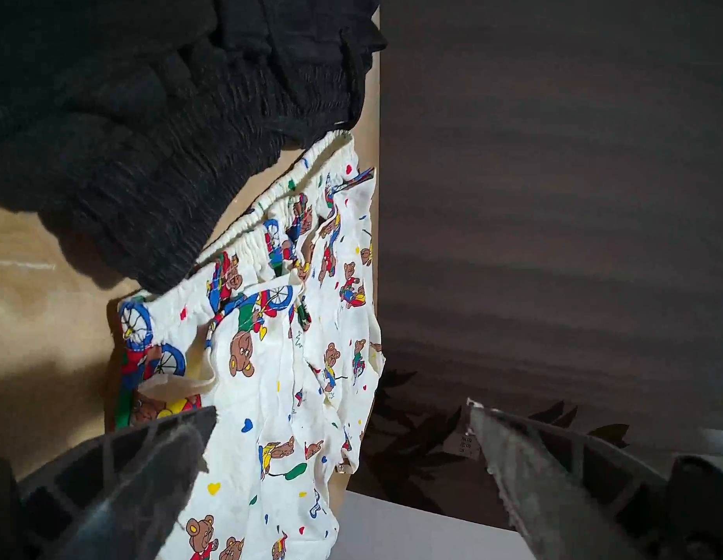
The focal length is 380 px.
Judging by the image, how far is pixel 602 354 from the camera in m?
1.20

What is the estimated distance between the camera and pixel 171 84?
134 mm

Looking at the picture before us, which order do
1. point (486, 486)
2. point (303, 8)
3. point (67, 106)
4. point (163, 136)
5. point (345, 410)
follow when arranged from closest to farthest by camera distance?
point (67, 106), point (163, 136), point (303, 8), point (345, 410), point (486, 486)

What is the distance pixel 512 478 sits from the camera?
8.7cm

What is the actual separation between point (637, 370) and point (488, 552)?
85.4cm

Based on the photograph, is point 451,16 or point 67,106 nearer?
point 67,106

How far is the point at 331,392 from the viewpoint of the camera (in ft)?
1.35

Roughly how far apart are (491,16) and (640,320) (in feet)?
3.13

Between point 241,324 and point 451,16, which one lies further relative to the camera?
point 451,16

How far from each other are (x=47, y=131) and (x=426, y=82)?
97.9 cm

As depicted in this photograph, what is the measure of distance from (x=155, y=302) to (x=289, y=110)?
0.428 ft

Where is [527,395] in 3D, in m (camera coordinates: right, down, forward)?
(0.636, 0.433, 1.390)

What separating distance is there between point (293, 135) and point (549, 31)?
34.64 inches

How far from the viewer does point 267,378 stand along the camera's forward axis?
237 millimetres

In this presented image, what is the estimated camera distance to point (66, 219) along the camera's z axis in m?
0.12

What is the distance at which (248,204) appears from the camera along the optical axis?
8.97 inches

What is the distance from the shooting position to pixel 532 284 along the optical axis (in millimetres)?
1134

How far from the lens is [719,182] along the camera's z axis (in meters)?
0.84

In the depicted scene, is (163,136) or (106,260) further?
(163,136)

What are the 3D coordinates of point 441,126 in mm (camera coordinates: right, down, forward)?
(204, -394, 971)

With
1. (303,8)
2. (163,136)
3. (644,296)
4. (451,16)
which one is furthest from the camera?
(644,296)

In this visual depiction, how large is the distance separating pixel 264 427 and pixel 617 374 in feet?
4.51

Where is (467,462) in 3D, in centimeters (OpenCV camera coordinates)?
(36.9, 62.2, 124.1)
